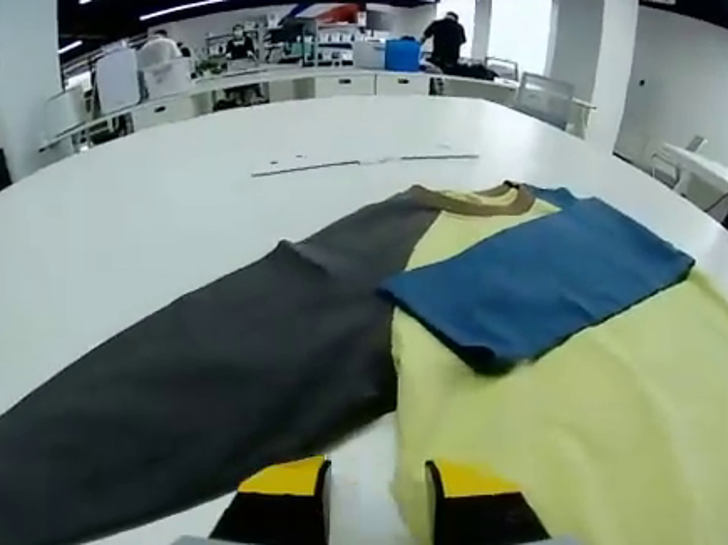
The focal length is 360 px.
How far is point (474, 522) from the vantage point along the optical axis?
0.217 feet

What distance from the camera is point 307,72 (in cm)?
216.0

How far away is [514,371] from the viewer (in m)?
0.152

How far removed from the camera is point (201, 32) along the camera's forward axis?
4.720 meters

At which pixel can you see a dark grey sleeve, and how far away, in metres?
[173,387], 0.144 metres

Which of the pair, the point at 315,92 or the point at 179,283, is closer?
the point at 179,283

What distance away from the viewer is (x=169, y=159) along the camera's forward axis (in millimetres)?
477

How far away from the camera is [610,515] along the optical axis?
90 millimetres

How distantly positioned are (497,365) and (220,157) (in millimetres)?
451

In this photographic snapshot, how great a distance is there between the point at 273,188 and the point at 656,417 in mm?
366

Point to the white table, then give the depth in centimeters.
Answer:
(126, 221), 30.7 centimeters

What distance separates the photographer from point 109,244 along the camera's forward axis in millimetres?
269

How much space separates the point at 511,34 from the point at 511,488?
6422mm

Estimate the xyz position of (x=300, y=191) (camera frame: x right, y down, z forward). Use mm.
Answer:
(-62, -80, 337)

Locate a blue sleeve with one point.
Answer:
(543,280)

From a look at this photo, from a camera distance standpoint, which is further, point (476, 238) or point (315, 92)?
point (315, 92)

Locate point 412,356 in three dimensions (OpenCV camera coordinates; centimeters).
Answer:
(2.2, 3.8, 15.5)

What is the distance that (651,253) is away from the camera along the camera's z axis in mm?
255

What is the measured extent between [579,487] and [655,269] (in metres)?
0.233

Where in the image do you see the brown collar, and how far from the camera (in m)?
(466, 199), 0.308 m

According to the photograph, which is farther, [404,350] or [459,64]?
[459,64]
